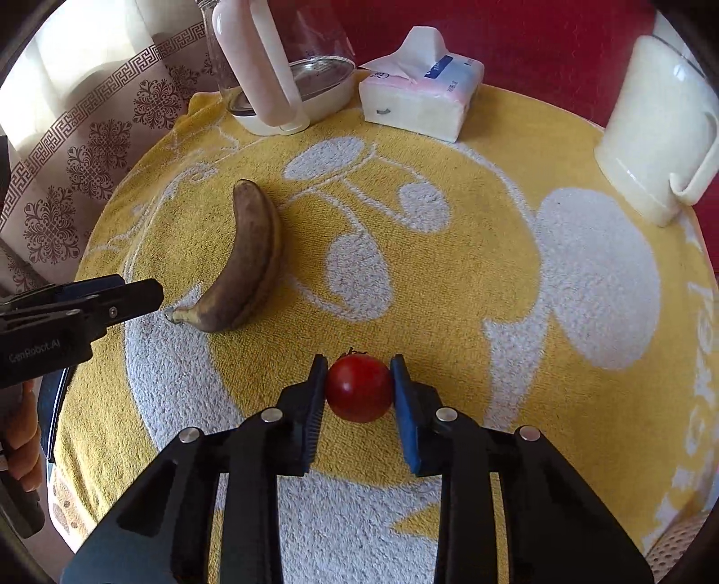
Measured from the camera, the closer of point 355,527 and point 201,176 is point 355,527.
From the lens, point 561,329 is about 5in away.
The depth at point 185,92 is 17in.
Of point 359,116 and point 543,309, the camera is closer to point 543,309.
Point 359,116 and point 543,309 sit about 9in from each other.
The range from the camera to point 590,339 is 5in.
